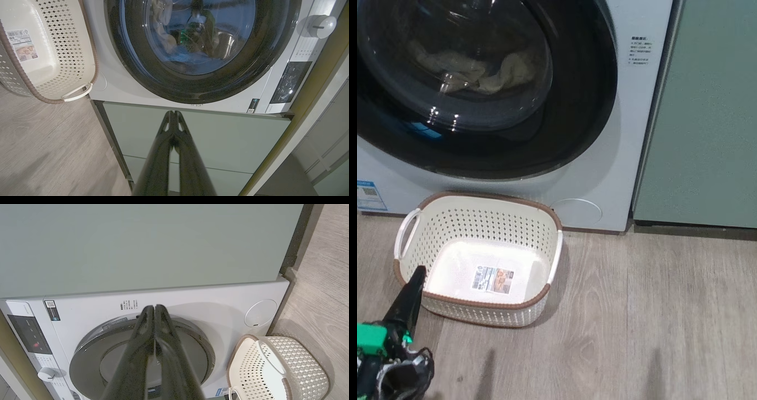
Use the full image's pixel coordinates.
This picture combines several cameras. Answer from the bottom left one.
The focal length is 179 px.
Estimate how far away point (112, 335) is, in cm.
48.0
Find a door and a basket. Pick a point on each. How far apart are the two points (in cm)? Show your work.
Door: pixel (95, 350), depth ≈ 51.5 cm
Basket: pixel (303, 372), depth ≈ 43.4 cm
Offset across the image ≈ 54.8 cm
Depth offset = 51.5 − 43.4 = 8.1 cm
Total distance = √(offset across the image² + depth offset²) = √(54.8² + 8.1²) = 55.4 cm
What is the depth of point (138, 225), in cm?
38.0
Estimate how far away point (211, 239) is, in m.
0.418
